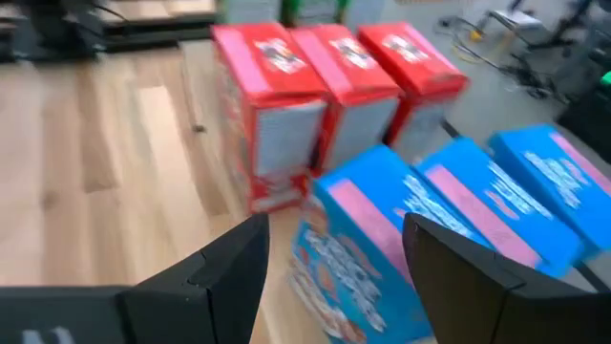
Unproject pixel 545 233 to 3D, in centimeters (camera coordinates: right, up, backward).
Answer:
(10.0, -2.5, -12.9)

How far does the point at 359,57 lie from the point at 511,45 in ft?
10.189

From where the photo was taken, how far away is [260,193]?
212mm

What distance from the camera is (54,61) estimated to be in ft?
1.677

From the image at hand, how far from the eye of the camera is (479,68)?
2.327 m

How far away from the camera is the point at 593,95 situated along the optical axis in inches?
74.73

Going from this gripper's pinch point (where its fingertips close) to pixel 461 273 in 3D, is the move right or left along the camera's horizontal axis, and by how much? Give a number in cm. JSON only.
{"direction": "right", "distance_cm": 2.4}

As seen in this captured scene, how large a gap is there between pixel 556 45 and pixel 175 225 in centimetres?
339.6

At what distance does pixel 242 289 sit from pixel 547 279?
0.066 m

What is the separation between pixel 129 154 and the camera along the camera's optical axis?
0.434 m

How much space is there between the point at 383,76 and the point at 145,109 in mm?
439

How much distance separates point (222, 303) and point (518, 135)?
0.572ft

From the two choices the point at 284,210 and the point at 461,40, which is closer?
the point at 284,210

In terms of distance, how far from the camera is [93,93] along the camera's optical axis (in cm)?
48.8

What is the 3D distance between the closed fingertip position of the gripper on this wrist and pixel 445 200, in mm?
55

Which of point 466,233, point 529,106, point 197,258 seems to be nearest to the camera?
point 197,258

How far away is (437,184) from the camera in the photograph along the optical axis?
0.447 feet

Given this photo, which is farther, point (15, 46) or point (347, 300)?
point (15, 46)

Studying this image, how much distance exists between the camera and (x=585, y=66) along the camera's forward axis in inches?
86.98

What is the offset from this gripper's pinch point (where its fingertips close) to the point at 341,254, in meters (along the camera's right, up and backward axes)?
(0.004, -0.018, -0.033)

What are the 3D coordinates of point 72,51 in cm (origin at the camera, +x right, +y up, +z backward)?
(-39.9, 20.6, -50.9)

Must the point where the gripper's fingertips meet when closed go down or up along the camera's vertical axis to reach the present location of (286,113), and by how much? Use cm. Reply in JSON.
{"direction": "up", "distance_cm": 5.0}

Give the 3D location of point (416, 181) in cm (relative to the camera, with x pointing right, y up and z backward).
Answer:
(4.6, -0.3, -13.2)

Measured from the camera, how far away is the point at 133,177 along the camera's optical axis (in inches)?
16.30

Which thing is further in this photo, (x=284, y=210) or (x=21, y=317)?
(x=284, y=210)

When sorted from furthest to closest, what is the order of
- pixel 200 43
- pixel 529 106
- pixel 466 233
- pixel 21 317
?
pixel 529 106 > pixel 200 43 > pixel 466 233 > pixel 21 317

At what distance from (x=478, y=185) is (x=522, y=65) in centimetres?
289.5
